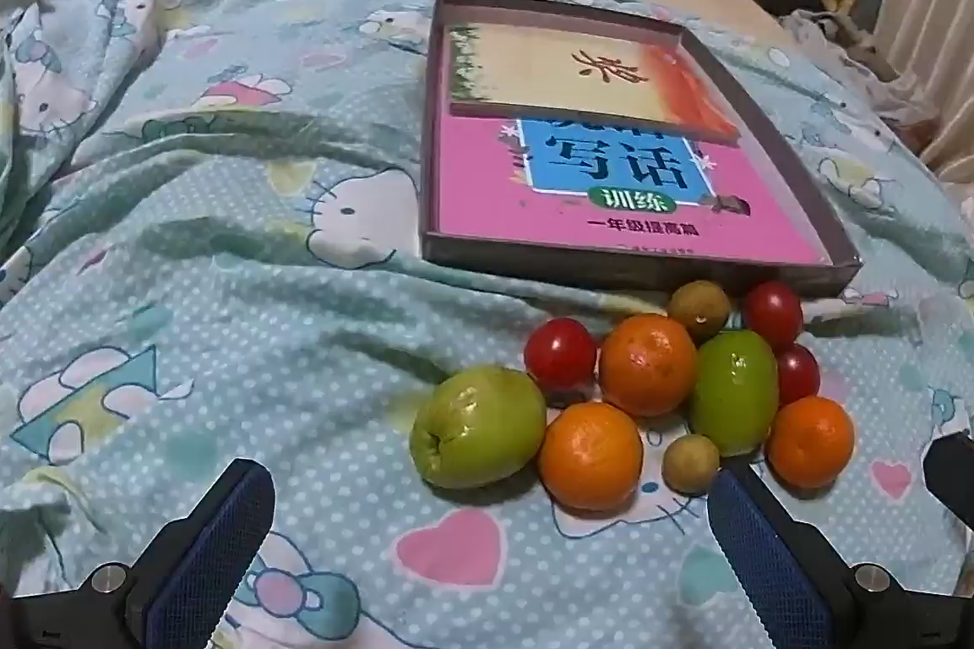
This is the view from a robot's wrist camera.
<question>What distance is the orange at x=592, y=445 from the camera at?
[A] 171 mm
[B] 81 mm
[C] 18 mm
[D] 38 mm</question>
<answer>A</answer>
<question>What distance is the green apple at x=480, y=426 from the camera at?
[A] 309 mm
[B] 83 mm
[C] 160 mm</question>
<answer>C</answer>
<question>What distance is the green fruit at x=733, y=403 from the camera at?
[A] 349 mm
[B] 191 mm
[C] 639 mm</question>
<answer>B</answer>
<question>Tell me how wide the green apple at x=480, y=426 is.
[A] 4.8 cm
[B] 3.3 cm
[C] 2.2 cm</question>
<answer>A</answer>
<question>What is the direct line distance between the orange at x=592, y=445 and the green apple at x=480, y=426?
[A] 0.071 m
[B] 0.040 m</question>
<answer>B</answer>
